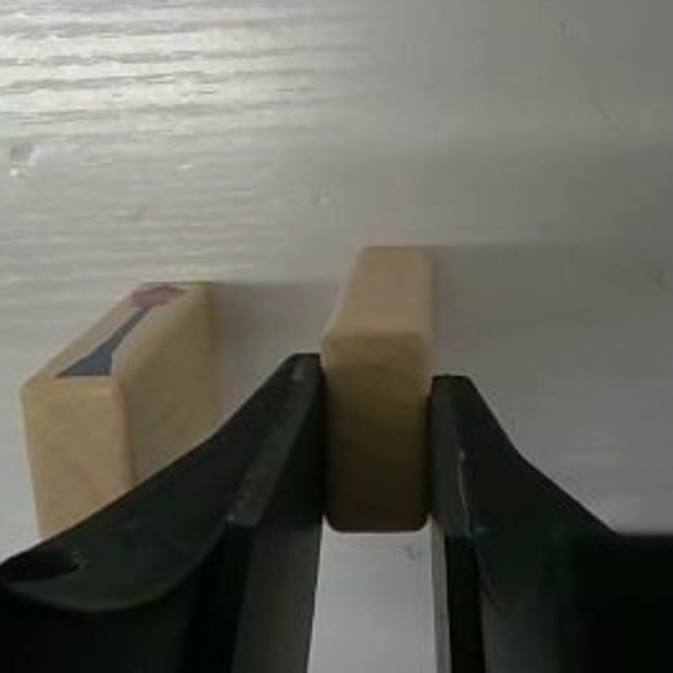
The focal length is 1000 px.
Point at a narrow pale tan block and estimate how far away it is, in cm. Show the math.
Pixel: (379, 331)
Edge pixels: (328, 388), (430, 388)
Size in the image = 430 − 328 = 102 px
Real size ≈ 1.3 cm
Depth = focal length × real size ÷ size in the image = 1000 × 1.3 ÷ 102 = 12.7 cm
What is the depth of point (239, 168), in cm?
18.7
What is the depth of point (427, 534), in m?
0.084
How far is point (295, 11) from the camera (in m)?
0.181
